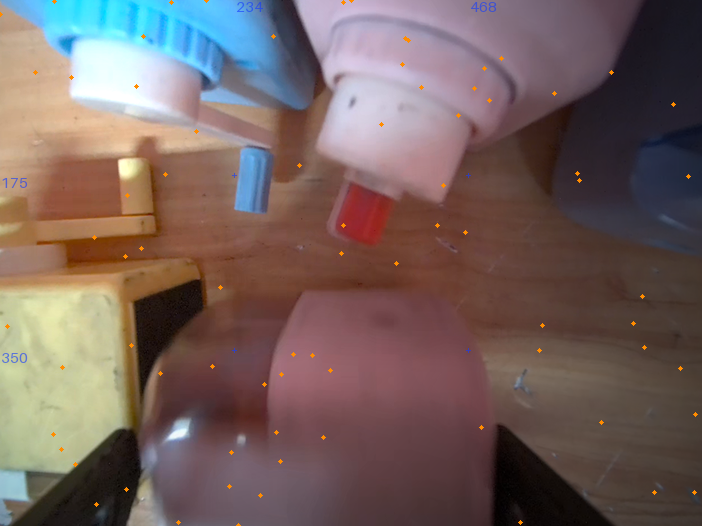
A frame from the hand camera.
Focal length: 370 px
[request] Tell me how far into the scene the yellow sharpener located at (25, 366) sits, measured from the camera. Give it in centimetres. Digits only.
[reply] 9.3
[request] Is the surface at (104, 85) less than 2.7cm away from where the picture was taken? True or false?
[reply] False
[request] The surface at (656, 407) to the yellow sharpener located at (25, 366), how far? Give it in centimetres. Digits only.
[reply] 18.7
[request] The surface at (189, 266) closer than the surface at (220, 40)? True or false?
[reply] False
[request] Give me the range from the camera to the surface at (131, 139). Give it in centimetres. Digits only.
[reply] 13.5
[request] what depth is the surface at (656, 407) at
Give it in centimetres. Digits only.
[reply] 13.2
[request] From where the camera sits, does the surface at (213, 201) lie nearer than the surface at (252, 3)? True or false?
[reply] False
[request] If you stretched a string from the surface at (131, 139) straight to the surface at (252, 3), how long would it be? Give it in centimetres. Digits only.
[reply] 9.7
